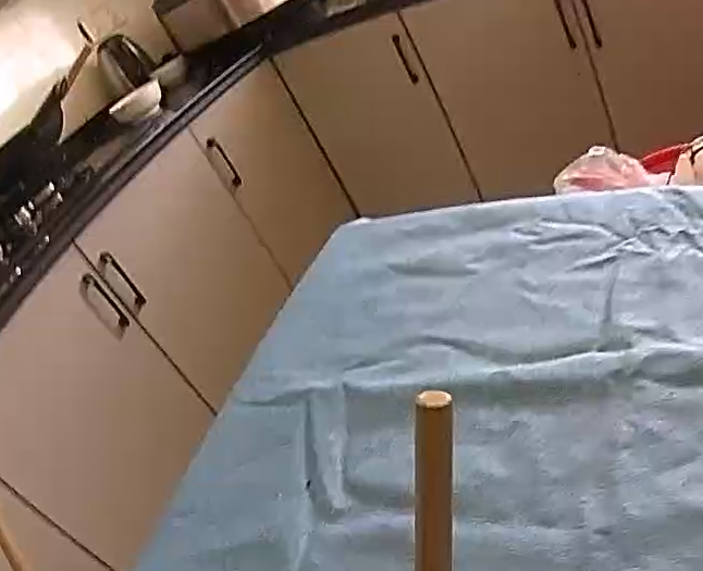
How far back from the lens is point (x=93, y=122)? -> The camera is 168.1 cm from point (x=93, y=122).
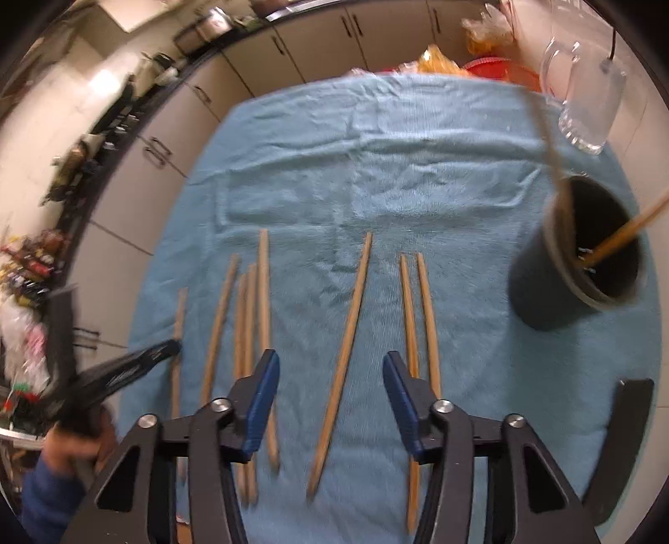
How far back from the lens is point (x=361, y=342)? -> The camera is 20.3 cm from point (x=361, y=342).
